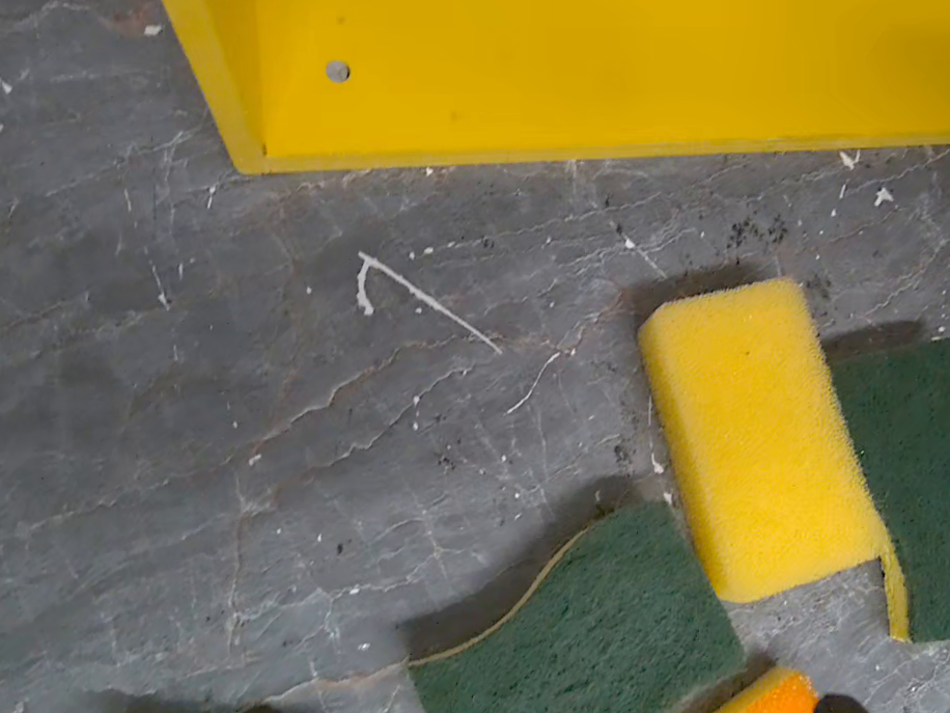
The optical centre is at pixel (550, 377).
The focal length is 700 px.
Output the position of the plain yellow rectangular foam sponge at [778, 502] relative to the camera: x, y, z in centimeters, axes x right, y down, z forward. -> 8.8, 5.5, 27.2
